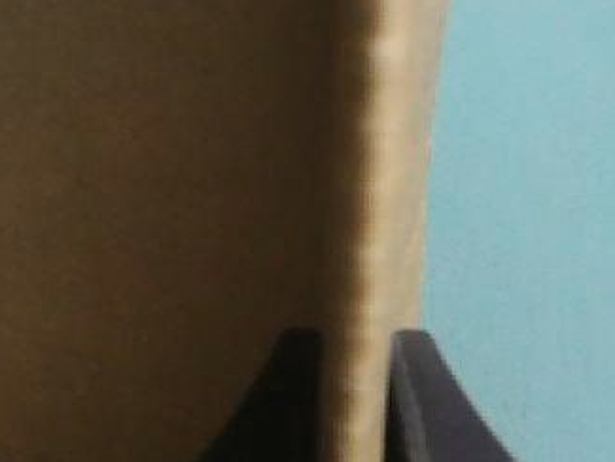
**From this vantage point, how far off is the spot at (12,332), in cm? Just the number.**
18.9

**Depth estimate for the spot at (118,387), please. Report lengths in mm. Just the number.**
190

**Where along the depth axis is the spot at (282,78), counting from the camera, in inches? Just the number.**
6.5

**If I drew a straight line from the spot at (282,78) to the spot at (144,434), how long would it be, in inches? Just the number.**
3.1

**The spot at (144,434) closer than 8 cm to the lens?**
no

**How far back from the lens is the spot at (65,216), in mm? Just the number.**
180

